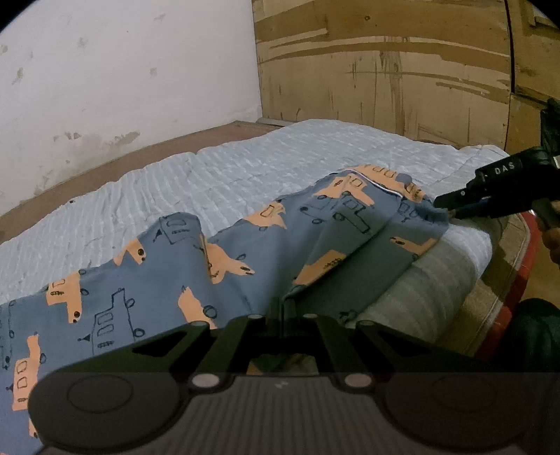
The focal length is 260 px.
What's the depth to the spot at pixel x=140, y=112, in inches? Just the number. 43.3
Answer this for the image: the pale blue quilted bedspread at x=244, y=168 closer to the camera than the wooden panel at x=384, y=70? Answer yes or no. yes
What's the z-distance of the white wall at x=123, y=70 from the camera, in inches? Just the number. 36.5
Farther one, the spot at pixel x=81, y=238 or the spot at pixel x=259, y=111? spot at pixel x=259, y=111
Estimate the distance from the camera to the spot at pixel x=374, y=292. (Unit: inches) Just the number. 7.0
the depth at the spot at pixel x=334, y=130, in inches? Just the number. 25.6
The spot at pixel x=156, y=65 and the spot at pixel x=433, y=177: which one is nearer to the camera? spot at pixel x=433, y=177
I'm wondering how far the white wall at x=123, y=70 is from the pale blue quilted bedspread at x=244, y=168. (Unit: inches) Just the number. 46.0
